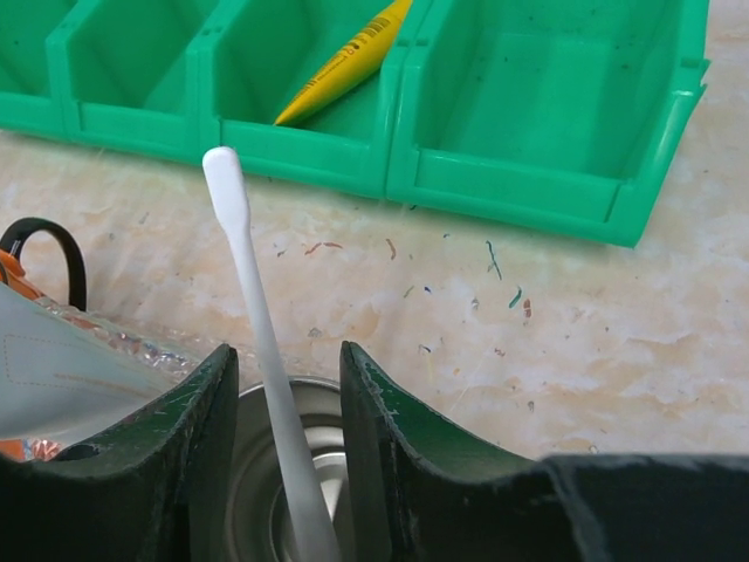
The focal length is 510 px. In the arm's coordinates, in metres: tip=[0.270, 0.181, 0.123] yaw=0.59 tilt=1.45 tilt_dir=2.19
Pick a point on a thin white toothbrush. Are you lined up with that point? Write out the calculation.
Thin white toothbrush: at (221, 166)
Spot straight below the gripper: (350, 452)
Error right in the image ≈ -0.008 m
Error up in the image ≈ 0.037 m
Image right, in the arm's axes = (cos(yaw), sin(yaw)) = (cos(0.59), sin(0.59)) = (0.831, 0.556)
Image up, in the arm's axes = (-sin(yaw), cos(yaw)) = (-0.556, 0.831)
Move = error right × image right + error up × image up = -0.008 × (0.831, 0.556) + 0.037 × (-0.556, 0.831) = (-0.027, 0.026) m
New position = tip + move = (0.270, 0.181) + (-0.027, 0.026) = (0.243, 0.207) m
Distance to move = √((-0.027)² + 0.026²) = 0.037 m
Lined up (within 0.02 m)? 0.037 ≥ 0.02, so no
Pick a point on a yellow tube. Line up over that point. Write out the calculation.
Yellow tube: at (352, 64)
Spot straight below the gripper: (350, 452)
Error right in the image ≈ 0.021 m
Error up in the image ≈ 0.233 m
Image right, in the arm's axes = (cos(yaw), sin(yaw)) = (cos(0.59), sin(0.59)) = (0.831, 0.556)
Image up, in the arm's axes = (-sin(yaw), cos(yaw)) = (-0.556, 0.831)
Move = error right × image right + error up × image up = 0.021 × (0.831, 0.556) + 0.233 × (-0.556, 0.831) = (-0.112, 0.205) m
New position = tip + move = (0.270, 0.181) + (-0.112, 0.205) = (0.158, 0.386) m
Distance to move = √((-0.112)² + 0.205²) = 0.234 m
Lined up already (within 0.02 m)? 0.234 ≥ 0.02, so no
